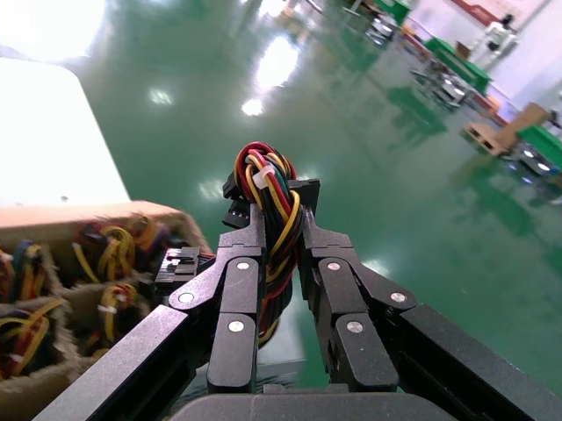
Q1. whats closer to the camera the spot at pixel (489, 157) or the spot at pixel (1, 178)
A1. The spot at pixel (1, 178)

Q2. The spot at pixel (382, 385) closer than 20 centimeters to the lens? Return a boolean.
A2. True

Q3. Compare the spot at pixel (329, 201) with the spot at pixel (524, 87): which one is closer to the camera?
A3. The spot at pixel (329, 201)

Q4. Estimate the distance from the camera to the spot at pixel (547, 172). I need it in cm.
A4. Approx. 438 centimeters

Q5. Based on this photo, what's the distance between the spot at pixel (382, 385) and the spot at pixel (489, 157)? I need it in cm.
A5. Approx. 476 centimeters

Q6. Give me the depth of the spot at pixel (486, 320). I need it in cm.
A6. Approx. 220 centimeters

